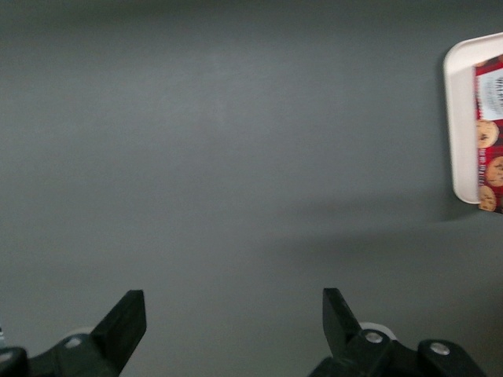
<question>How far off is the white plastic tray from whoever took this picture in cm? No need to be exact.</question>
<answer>about 49 centimeters</answer>
